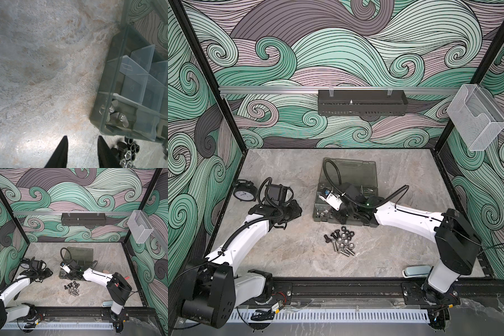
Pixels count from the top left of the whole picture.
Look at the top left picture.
Exercise: find the lateral displacement from the fingertips to the containers at 153,93. I need it in cm. Round it.
Right by 18cm.
Could you estimate how far the containers at 153,93 is from the camera in cm? Round it.
24cm.
